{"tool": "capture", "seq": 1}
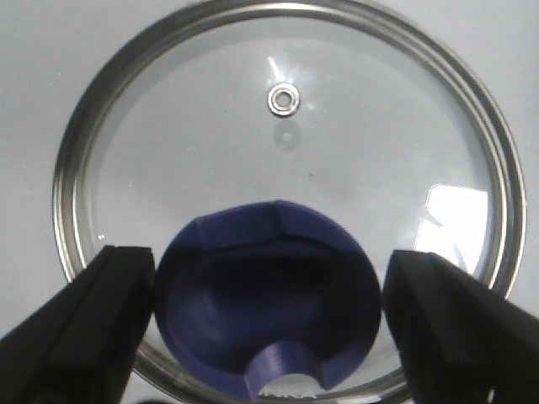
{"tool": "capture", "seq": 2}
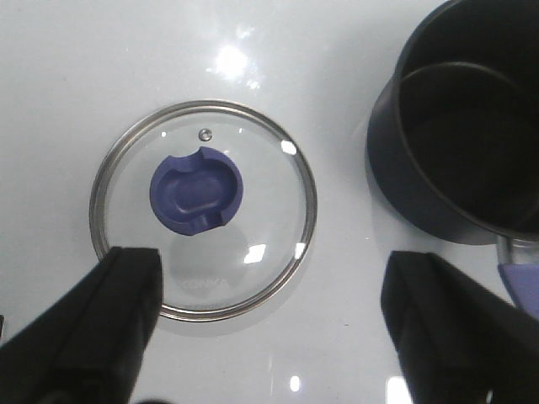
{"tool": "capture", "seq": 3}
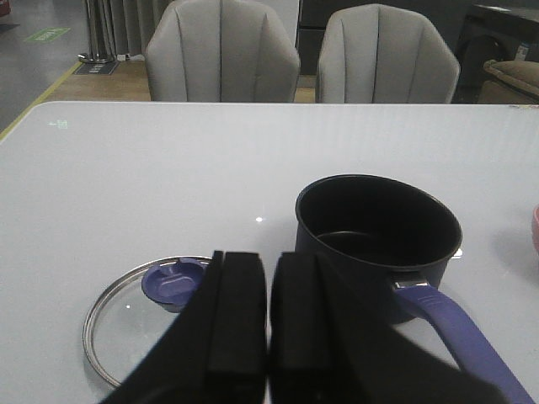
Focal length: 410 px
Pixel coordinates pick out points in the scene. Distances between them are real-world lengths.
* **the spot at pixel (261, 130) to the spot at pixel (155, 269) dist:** 0.482 m
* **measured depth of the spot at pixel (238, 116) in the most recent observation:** 0.880 m
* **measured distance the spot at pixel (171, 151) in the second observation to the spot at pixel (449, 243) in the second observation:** 0.231 m
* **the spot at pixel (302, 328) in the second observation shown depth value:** 0.307 m
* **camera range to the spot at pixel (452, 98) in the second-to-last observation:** 0.348 m
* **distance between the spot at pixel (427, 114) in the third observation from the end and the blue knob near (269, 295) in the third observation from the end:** 0.087 m
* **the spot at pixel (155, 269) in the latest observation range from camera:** 0.392 m
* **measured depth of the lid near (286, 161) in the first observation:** 0.159 m
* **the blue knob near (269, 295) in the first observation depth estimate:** 0.115 m
